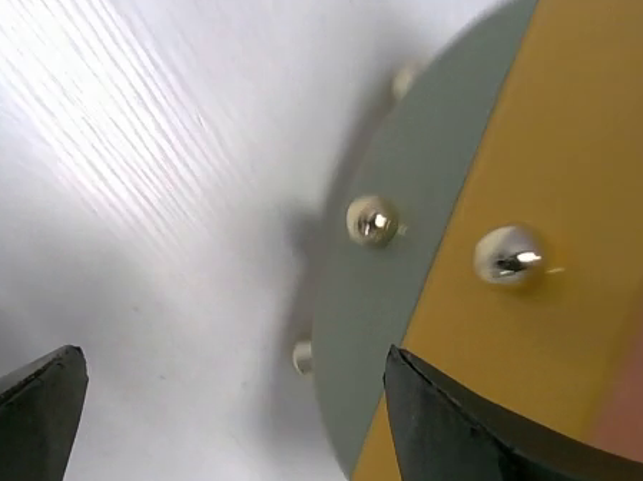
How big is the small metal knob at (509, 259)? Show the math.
Real size ≈ 1.9 cm
Opposite edges: (509, 226), (509, 285)
Size in the image = 285 - 226 = 59 px
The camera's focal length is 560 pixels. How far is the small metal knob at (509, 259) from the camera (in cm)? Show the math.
Distance from the camera = focal length × real size / size in the image = 560 × 1.9 / 59 = 18.0 cm
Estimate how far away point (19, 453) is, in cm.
10.9
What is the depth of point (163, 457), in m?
0.305
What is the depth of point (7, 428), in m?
0.104
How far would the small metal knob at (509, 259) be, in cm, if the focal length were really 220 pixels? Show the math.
Distance from the camera = focal length × real size / size in the image = 220 × 1.9 / 59 = 7.1 cm
